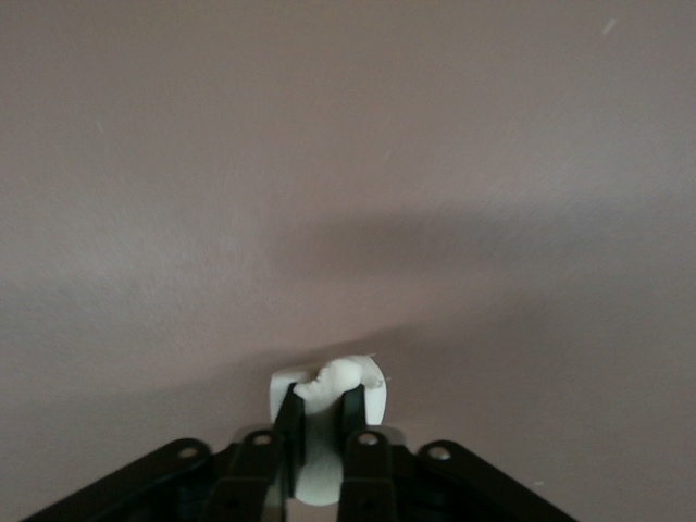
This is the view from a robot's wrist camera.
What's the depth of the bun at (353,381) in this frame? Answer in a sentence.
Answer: From the lens, the bun at (353,381) is about 15.5cm away.
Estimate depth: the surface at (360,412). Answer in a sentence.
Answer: The camera is separated from the surface at (360,412) by 13.8cm.
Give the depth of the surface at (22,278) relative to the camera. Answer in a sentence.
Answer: The surface at (22,278) sits 19.3cm from the camera.
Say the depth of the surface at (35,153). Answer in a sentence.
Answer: Relative to the camera, the surface at (35,153) sits at a depth of 19.3cm.
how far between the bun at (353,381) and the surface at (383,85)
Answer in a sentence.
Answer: distance from the bun at (353,381) to the surface at (383,85) is roughly 14.1cm
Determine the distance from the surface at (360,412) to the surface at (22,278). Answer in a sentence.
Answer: Going straight from the surface at (360,412) to the surface at (22,278) covers 17.0cm.
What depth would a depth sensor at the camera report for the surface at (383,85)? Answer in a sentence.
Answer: Seen from the camera, the surface at (383,85) lies at a depth of 20.6cm.
